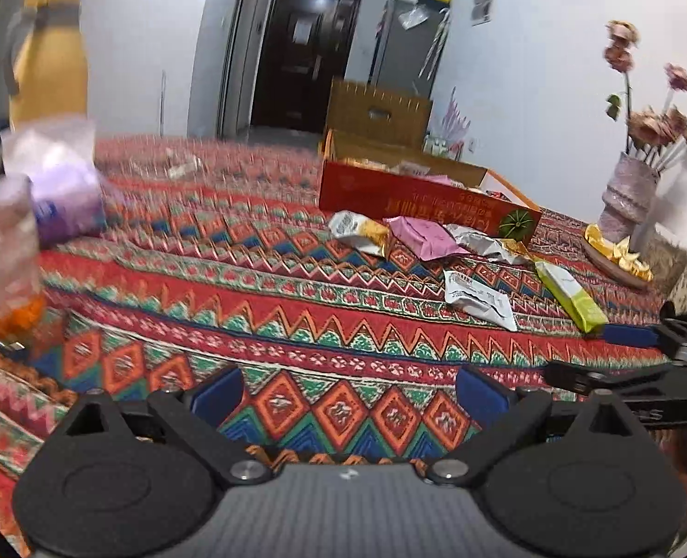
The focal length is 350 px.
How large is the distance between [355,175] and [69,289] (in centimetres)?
34.3

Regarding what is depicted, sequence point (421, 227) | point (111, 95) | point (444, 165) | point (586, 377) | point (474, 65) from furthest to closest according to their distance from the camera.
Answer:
1. point (111, 95)
2. point (474, 65)
3. point (444, 165)
4. point (421, 227)
5. point (586, 377)

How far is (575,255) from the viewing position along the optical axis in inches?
20.74

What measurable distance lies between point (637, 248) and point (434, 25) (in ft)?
8.99

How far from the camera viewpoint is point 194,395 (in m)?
0.10

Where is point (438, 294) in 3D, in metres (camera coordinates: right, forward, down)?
(0.093, 0.330, 0.015)

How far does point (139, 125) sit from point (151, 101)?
0.766 ft

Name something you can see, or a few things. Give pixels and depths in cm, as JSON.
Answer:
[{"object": "red cardboard box", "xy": [427, 198], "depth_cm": 43.5}]

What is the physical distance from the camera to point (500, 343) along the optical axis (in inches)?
11.16

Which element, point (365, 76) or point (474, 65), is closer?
point (474, 65)

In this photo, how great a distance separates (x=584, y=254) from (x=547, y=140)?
0.88 metres

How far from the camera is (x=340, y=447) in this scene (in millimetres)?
178

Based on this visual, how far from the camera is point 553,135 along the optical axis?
111.0cm

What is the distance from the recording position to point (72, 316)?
0.20 meters

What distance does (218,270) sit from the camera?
293 mm

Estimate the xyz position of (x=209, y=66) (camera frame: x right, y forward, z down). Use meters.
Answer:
(-1.197, 2.491, -1.894)

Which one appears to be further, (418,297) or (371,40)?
(371,40)

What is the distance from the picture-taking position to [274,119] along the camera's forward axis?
438.9 centimetres
